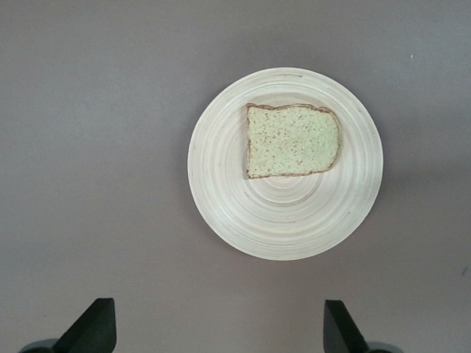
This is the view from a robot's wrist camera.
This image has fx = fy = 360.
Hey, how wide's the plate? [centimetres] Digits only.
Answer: 30.3
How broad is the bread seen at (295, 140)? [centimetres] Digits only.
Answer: 14.5
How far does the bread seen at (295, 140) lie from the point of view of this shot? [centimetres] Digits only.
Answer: 54.9
